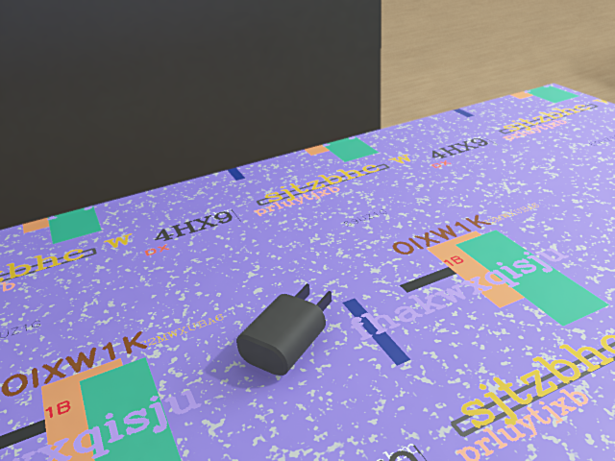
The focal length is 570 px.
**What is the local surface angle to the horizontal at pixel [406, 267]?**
Around 0°

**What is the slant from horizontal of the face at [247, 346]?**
Around 90°

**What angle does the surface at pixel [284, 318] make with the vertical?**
Around 90°

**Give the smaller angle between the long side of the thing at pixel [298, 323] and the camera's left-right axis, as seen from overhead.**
Around 58°

